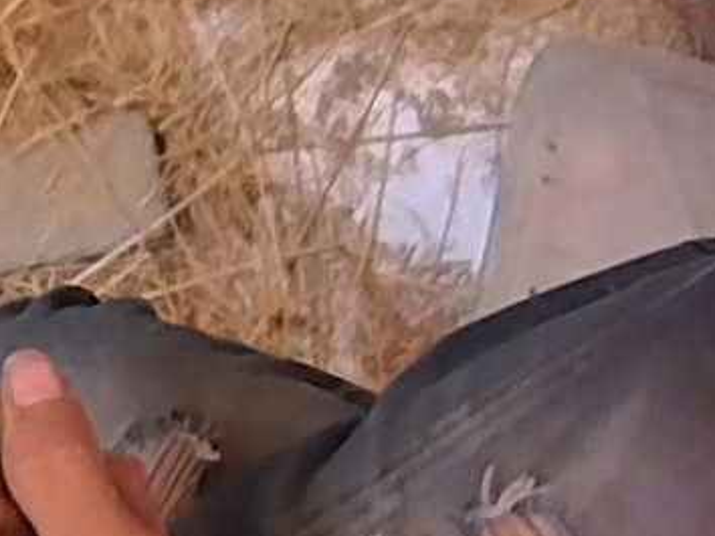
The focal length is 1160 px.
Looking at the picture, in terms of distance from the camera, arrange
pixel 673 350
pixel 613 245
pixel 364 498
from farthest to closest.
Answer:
pixel 613 245
pixel 673 350
pixel 364 498

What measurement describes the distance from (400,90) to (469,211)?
118 millimetres

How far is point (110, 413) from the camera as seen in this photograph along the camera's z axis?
0.40 meters

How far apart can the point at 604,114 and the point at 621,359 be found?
0.30 m

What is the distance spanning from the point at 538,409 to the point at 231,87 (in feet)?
2.02

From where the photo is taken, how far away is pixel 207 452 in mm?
396

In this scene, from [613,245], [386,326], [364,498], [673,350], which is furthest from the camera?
[386,326]

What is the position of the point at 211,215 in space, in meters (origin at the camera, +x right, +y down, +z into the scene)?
(-0.118, -0.042, 0.929)

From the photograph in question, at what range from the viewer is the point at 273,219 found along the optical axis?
0.94 metres

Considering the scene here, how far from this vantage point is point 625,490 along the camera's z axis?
38.1cm

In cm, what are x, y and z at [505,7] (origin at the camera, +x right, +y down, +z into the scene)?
(12.3, -21.7, 96.5)

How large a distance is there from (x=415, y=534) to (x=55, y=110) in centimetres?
62.3

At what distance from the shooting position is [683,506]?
387 mm

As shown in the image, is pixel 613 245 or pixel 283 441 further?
pixel 613 245

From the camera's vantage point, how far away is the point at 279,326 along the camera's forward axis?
35.86 inches

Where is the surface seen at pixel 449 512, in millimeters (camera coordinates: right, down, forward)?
(28, 74, 363)

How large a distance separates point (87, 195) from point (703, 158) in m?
0.45

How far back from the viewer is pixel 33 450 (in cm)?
27.1

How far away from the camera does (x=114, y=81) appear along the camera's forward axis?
0.92 m

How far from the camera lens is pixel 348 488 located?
37.5cm

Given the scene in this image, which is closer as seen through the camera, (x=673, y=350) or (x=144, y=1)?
(x=673, y=350)

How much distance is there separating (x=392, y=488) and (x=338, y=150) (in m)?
0.61

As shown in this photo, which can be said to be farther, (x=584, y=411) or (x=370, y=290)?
(x=370, y=290)
